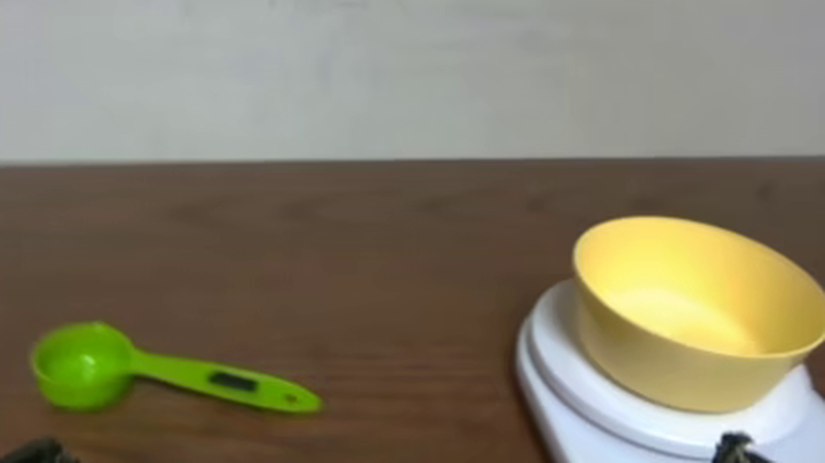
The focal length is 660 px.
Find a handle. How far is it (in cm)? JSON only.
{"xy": [246, 386], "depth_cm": 33.3}
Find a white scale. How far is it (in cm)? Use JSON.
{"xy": [630, 445], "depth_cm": 29.9}
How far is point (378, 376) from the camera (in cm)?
36.3
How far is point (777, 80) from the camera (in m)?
0.680
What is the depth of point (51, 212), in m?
0.496
